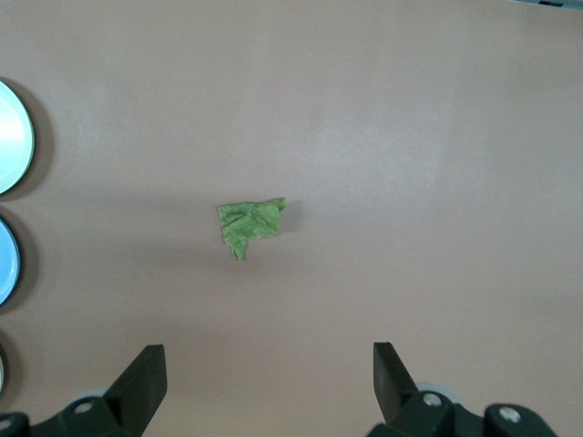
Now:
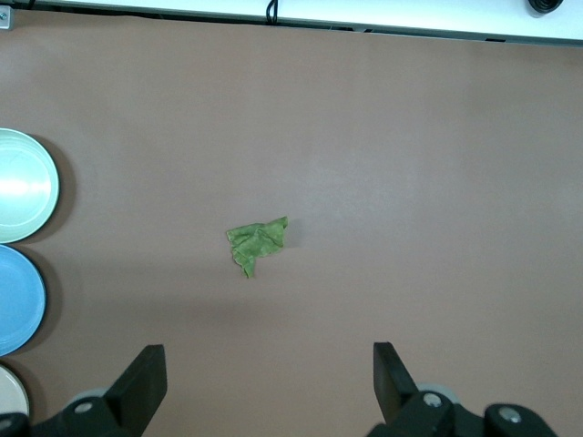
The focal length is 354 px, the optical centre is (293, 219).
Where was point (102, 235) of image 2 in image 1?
[82, 199]
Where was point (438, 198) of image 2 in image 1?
[459, 190]
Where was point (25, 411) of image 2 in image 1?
[0, 374]
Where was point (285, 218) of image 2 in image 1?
[283, 200]
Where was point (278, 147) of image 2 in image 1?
[282, 116]
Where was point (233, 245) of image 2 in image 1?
[224, 223]
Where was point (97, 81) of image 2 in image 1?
[78, 19]
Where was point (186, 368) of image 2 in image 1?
[166, 346]
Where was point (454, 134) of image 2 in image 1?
[488, 118]
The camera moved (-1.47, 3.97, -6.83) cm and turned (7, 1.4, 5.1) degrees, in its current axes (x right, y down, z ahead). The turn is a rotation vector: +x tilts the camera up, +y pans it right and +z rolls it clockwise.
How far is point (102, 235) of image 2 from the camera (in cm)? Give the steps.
Match in image 1: (82, 199)
Lens distortion: small
With the camera's turn undone = (82, 199) rotated by (-7, -1.4, -5.1) degrees = (70, 262)
Disparity in x = 70 − 102 = -32 px
Pixels from centre = 70 − 293 = -223 px
Depth = (focal length × move right − pixels from centre × move ahead) ÷ disparity = (354 × (-1.47) − (-223) × (-6.83)) ÷ (-32) = (-520.38 − 1523.09) ÷ (-32) = -2043.47 ÷ (-32) = 63.9 cm
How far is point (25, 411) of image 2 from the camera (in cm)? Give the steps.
Match in image 1: (0, 374)
Lens distortion: small
With the camera's turn undone = (0, 374) rotated by (-7, -1.4, -5.1) degrees = (-18, 462)
Disparity in y = 462 − 411 = 51 px
Pixels from centre = 462 − 219 = 243 px
Depth = (focal length × move down − pixels from centre × move ahead) ÷ disparity = (354 × 3.97 − 243 × (-6.83)) ÷ 51 = (1405.38 − (-1659.69)) ÷ 51 = 3065.07 ÷ 51 = 60.1 cm
